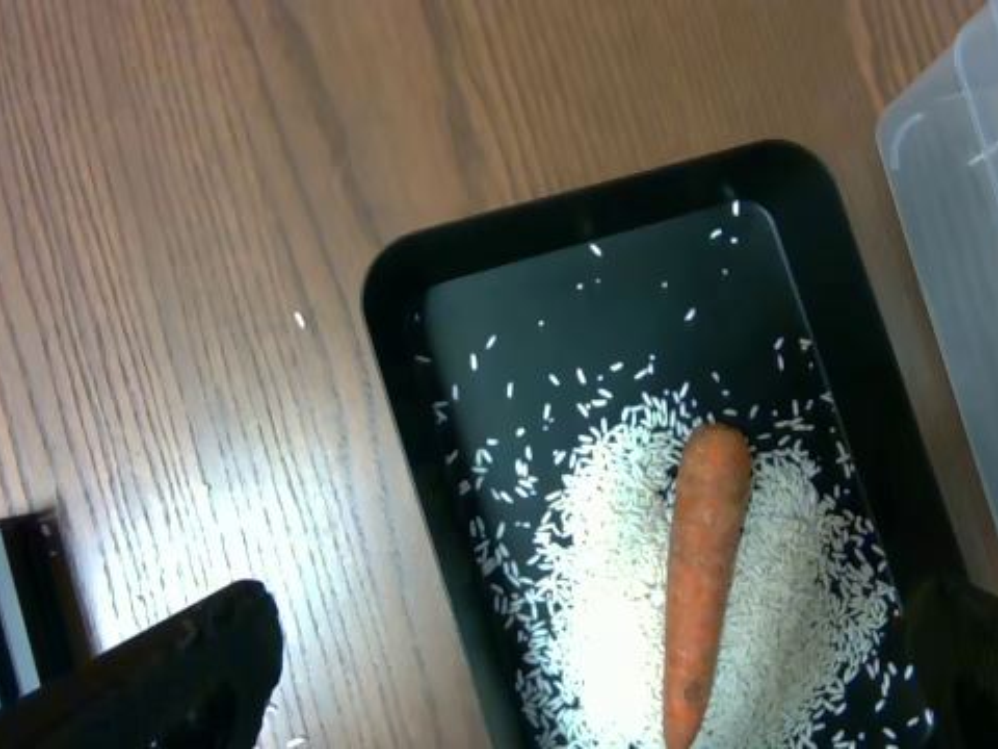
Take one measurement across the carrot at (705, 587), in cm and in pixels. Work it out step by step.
True size ~ 2.3 cm
Opposite edges: (668, 583), (728, 590)
Size in pixels = sqrt((728 - 668)**2 + (590 - 583)**2) = 60 px
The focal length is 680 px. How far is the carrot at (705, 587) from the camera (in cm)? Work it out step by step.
Distance from the camera = focal length * true size / size in pixels = 680 * 2.3 / 60 = 26.1 cm
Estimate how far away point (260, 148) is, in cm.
27.6
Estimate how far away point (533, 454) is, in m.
0.28
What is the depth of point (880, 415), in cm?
27.8
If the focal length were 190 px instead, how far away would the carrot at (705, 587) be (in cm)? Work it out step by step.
Distance from the camera = focal length * true size / size in pixels = 190 * 2.3 / 60 = 7.3 cm
